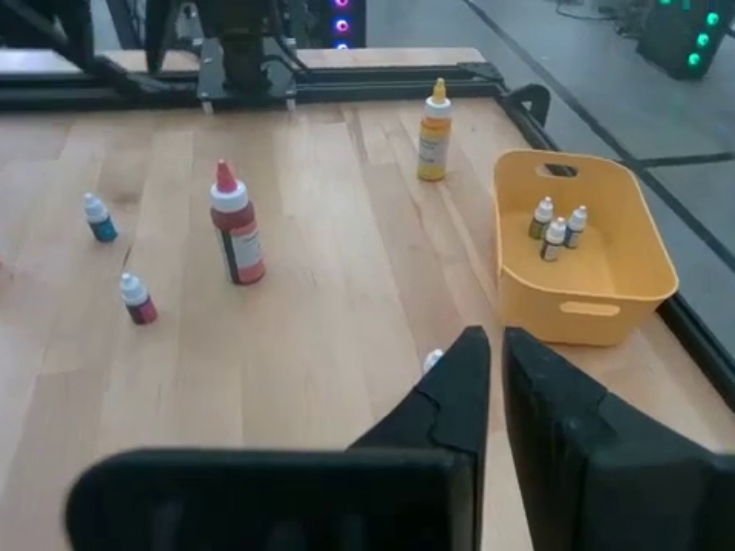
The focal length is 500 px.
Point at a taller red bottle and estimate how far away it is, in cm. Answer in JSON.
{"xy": [235, 221], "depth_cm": 40.5}
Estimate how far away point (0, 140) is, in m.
0.575
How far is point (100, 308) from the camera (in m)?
0.419
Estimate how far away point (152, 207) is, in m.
0.518
